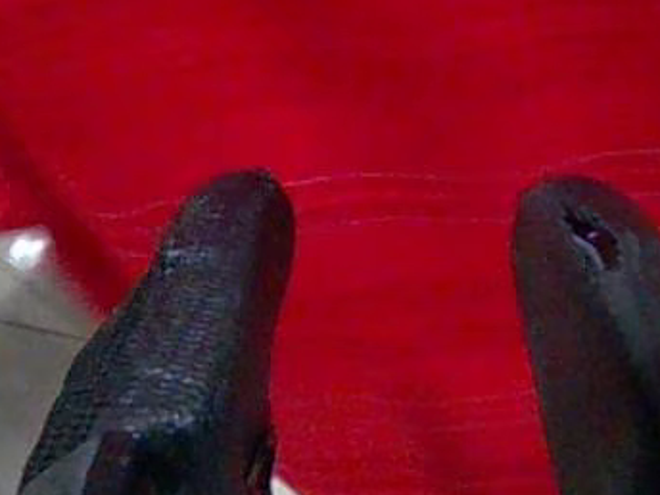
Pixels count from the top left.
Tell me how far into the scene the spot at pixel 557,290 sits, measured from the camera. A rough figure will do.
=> roughly 8 centimetres
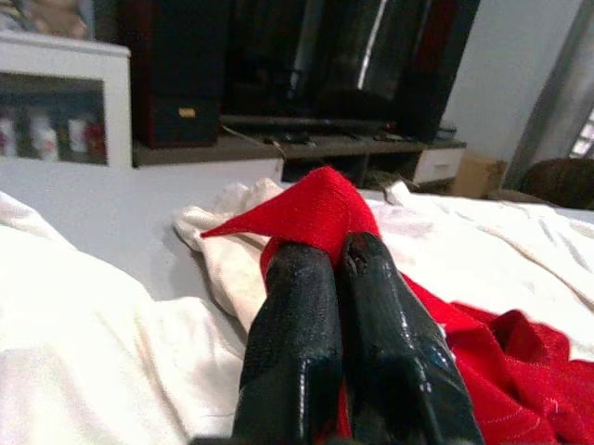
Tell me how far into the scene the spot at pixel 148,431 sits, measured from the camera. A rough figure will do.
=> roughly 20 centimetres
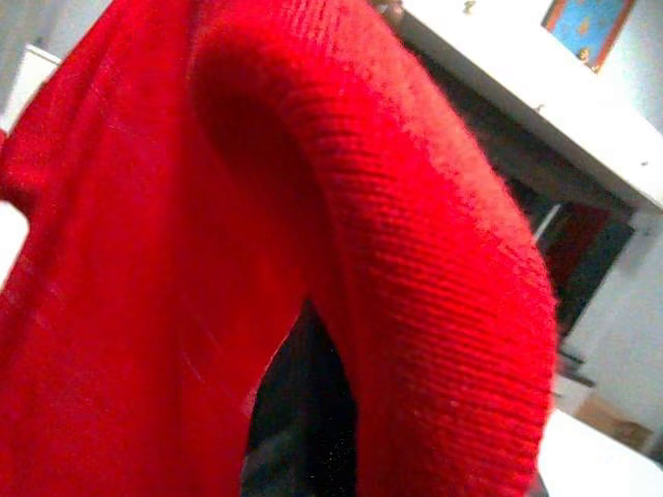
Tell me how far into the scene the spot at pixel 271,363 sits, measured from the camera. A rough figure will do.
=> roughly 7 centimetres
